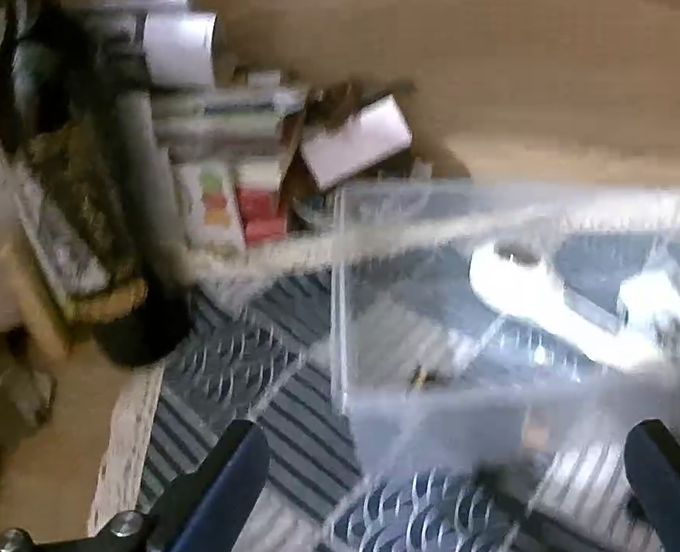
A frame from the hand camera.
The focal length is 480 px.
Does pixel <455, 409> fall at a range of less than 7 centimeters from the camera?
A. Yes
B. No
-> B
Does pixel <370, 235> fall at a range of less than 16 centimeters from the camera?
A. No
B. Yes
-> A
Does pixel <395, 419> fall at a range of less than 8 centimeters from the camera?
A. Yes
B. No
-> B
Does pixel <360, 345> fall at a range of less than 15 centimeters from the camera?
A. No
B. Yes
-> A
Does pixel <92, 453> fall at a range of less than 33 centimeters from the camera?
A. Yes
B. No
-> A
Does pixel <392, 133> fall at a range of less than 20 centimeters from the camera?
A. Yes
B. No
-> B
